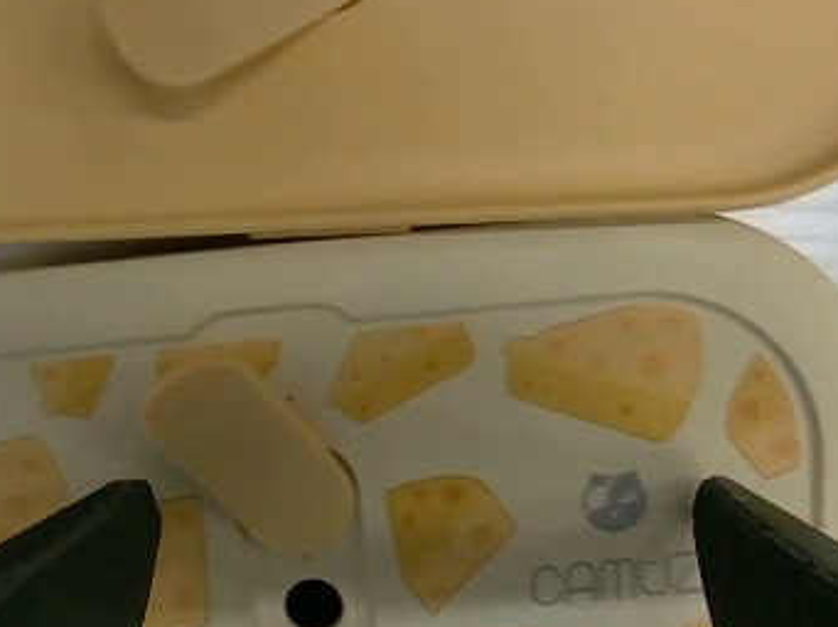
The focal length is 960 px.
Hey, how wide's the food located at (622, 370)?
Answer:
17 mm.
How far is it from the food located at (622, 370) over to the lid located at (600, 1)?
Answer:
53 mm.
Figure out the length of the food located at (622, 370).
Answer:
29 mm.
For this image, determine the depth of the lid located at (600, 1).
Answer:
134 mm.
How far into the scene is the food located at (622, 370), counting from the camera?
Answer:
146 mm.
